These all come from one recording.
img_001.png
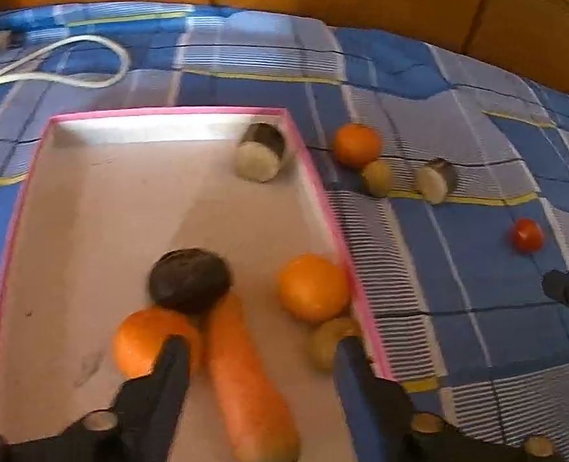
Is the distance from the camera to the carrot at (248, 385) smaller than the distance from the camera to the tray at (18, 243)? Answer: Yes.
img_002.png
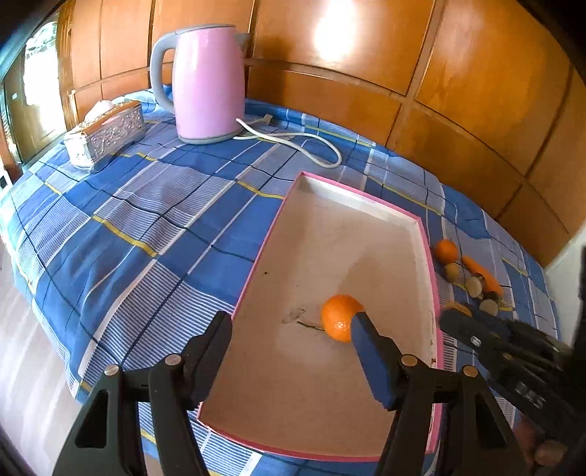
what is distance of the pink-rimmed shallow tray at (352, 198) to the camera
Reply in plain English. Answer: Its depth is about 29.4 cm.
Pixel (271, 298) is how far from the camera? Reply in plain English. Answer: Its depth is about 19.7 cm.
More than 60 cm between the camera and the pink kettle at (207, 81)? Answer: No.
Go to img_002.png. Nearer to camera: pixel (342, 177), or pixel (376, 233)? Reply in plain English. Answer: Should be pixel (376, 233).
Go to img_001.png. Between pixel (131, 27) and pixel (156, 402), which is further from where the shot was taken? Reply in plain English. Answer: Pixel (131, 27) is the more distant one.
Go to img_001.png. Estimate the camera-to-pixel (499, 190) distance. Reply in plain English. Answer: About 33.7 cm.
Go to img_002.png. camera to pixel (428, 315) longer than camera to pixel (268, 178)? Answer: No.
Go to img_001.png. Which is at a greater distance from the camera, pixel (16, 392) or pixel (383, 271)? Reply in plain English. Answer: Probably pixel (383, 271).
